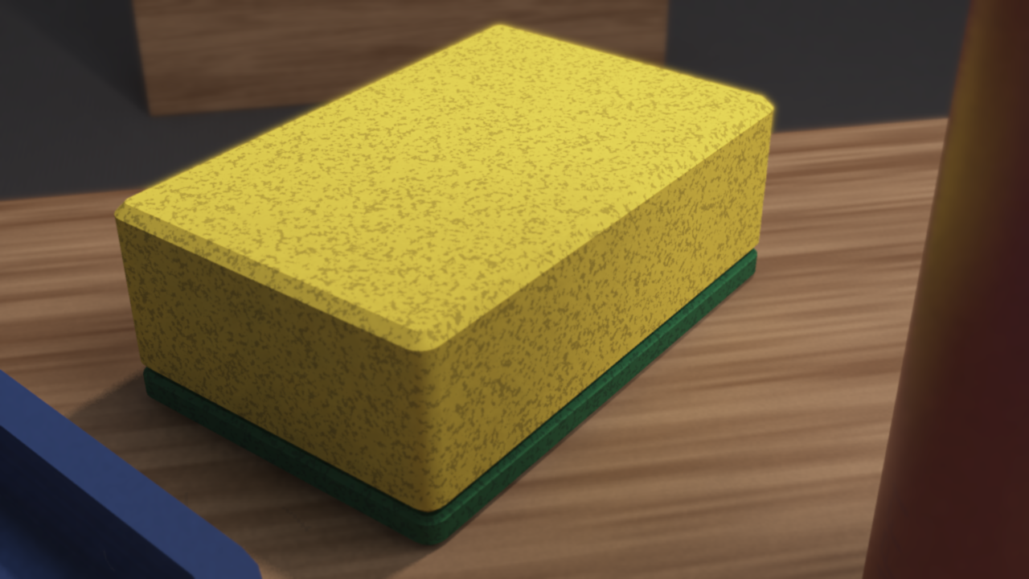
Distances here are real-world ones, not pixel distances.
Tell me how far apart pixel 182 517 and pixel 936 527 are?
0.326 feet

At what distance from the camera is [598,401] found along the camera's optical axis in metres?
0.237

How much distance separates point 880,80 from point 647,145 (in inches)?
77.85

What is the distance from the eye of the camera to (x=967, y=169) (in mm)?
135

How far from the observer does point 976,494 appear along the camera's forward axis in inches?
5.60

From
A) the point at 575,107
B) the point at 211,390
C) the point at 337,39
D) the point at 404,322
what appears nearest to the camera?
the point at 404,322

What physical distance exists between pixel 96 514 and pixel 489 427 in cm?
6.0

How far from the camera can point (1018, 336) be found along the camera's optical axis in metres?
0.131

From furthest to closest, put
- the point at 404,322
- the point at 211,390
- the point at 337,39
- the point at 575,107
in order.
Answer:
the point at 337,39, the point at 575,107, the point at 211,390, the point at 404,322

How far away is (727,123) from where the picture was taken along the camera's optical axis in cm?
24.8

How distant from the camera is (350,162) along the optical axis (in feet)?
0.769

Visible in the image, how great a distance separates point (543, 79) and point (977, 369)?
0.144 meters

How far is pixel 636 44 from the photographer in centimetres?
208.5

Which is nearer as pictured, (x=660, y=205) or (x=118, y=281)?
(x=660, y=205)

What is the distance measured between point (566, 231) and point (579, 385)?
3.0 centimetres

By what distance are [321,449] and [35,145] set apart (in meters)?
1.836

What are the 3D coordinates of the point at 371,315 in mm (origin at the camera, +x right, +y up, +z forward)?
(-21, -4, 193)

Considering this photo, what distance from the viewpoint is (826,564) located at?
0.674 feet

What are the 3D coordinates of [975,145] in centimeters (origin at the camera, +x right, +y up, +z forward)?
(4.6, 1.4, 13.3)

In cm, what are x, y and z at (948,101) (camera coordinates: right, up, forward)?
(66.5, 28.8, 204.5)

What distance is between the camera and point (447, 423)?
7.79 inches

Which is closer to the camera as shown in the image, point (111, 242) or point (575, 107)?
point (575, 107)
